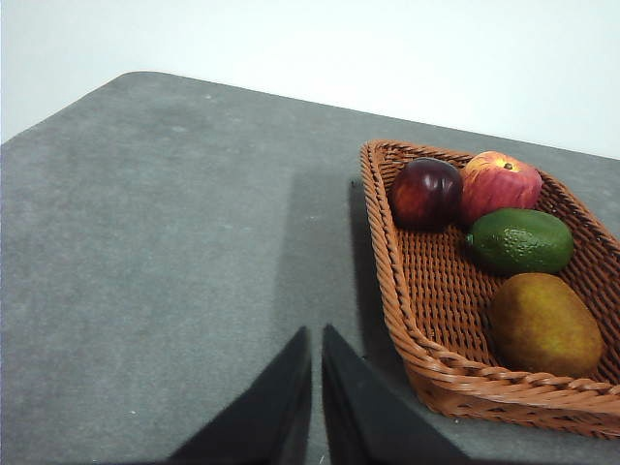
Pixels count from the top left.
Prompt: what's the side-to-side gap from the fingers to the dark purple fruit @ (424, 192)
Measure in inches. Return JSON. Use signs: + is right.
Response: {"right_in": 3.5}

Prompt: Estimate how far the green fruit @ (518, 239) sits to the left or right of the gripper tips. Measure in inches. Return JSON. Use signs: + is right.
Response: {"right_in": 6.0}

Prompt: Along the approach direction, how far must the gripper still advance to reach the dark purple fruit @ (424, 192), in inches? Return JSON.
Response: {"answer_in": 9.9}

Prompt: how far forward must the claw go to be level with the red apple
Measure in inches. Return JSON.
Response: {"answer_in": 10.2}

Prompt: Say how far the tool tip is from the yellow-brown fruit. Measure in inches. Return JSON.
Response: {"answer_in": 7.2}

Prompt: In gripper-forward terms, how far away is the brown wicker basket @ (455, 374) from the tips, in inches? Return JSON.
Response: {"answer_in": 2.3}

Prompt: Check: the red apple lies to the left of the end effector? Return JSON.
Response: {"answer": false}

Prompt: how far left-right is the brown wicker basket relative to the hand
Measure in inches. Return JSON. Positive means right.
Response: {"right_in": 2.4}

